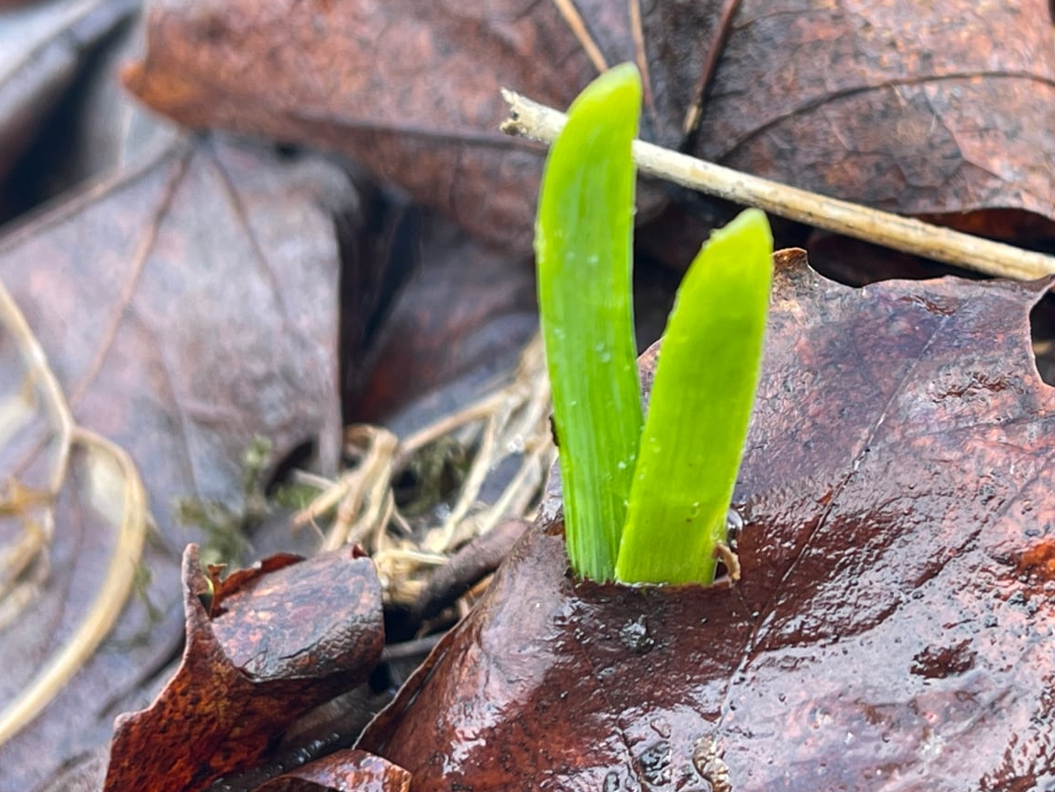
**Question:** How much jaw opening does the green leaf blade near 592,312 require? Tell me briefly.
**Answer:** Roughly 7 mm.

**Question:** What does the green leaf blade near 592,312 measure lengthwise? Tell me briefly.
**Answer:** About 38 mm, I think.

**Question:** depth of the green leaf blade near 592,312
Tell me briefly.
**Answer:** 100 mm.

